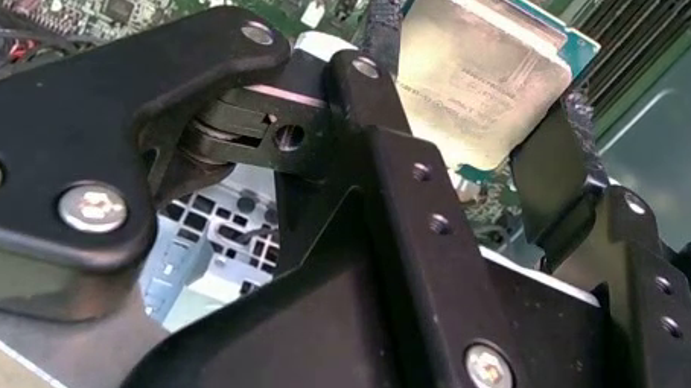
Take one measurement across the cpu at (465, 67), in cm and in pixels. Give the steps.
Real size ~ 4.1 cm
Edges: (402, 28), (543, 115)
Size in pixels = sqrt((543 - 402)**2 + (115 - 28)**2) = 166 px
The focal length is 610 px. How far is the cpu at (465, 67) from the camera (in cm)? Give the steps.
Depth = focal length * real size / size in pixels = 610 * 4.1 / 166 = 15.1 cm
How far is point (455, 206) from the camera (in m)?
0.08
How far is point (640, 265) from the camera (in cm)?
9.6
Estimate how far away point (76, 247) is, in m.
0.06
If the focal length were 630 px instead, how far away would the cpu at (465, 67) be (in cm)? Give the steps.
Depth = focal length * real size / size in pixels = 630 * 4.1 / 166 = 15.6 cm
